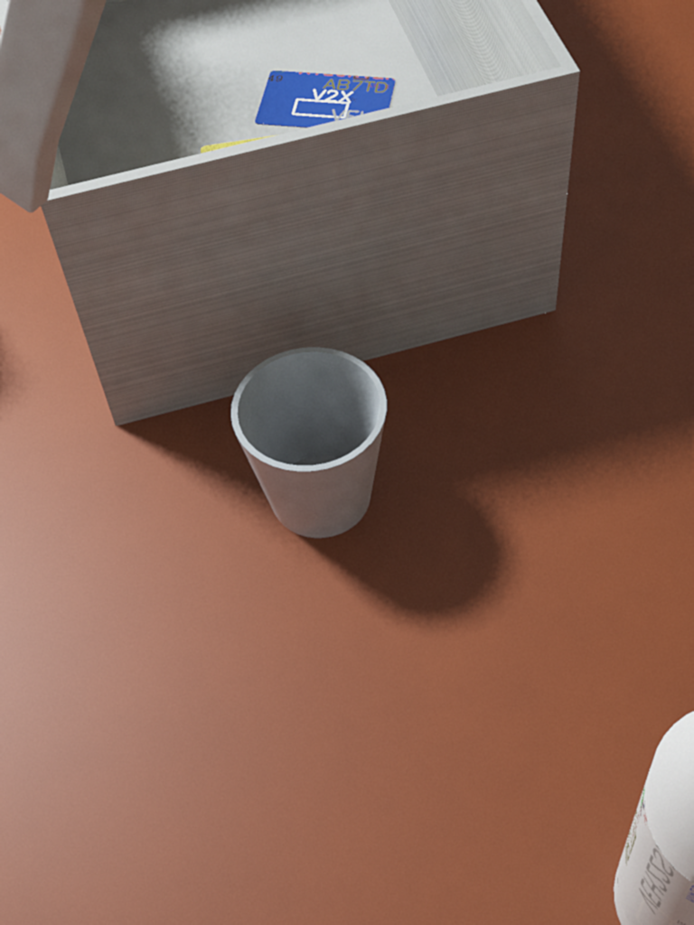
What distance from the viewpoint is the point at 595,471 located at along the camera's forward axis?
705 mm

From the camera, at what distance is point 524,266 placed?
73.2 centimetres

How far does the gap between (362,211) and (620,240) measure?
0.676ft

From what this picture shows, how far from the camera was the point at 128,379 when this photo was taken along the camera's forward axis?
714mm

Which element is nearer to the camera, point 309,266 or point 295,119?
point 309,266

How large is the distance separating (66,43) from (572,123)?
1.256ft

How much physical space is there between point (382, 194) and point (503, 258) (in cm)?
9.5

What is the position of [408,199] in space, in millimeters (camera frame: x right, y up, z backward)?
(31, 132, -666)

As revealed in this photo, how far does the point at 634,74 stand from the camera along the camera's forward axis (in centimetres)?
88.4

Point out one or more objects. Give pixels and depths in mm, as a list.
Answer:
- card (320, 98): 884 mm

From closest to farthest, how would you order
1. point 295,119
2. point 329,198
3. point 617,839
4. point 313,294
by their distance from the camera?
point 617,839 → point 329,198 → point 313,294 → point 295,119

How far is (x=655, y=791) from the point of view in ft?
1.545

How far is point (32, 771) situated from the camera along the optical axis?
62.6cm

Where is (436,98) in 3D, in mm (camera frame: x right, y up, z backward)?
(42, 171, -626)

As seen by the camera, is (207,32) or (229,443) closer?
(229,443)

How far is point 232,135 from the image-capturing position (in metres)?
0.869

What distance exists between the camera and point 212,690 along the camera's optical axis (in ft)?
2.115

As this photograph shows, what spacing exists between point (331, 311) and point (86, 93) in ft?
0.990
